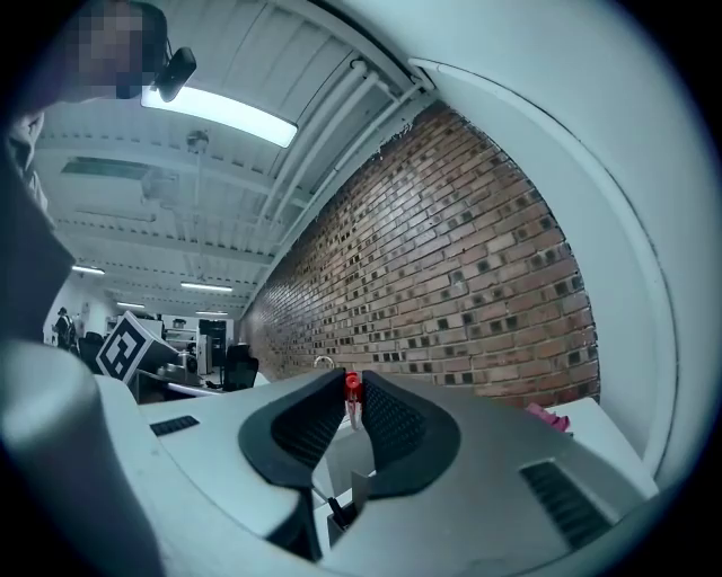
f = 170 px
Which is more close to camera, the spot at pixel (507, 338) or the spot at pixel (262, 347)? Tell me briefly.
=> The spot at pixel (507, 338), it seems.
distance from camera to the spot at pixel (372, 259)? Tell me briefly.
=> That's 1.08 meters.
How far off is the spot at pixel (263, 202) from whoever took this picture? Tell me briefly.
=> About 1.98 meters.
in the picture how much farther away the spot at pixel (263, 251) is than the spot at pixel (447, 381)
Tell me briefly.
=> Roughly 2.38 meters.
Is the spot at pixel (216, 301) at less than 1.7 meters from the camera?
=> no
